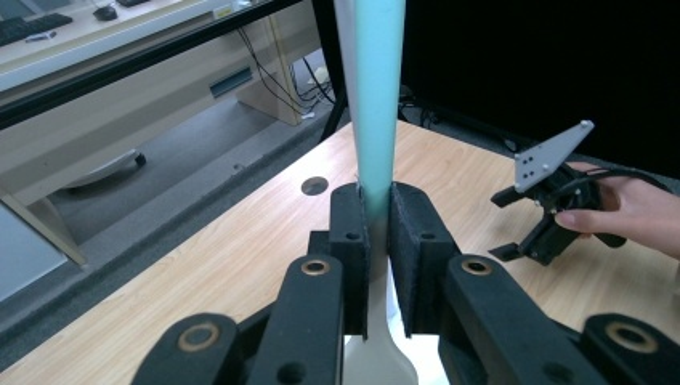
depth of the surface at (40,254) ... 1250 mm
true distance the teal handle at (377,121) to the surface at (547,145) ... 342 mm
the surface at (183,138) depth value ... 1932 mm
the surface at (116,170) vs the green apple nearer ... not in this picture
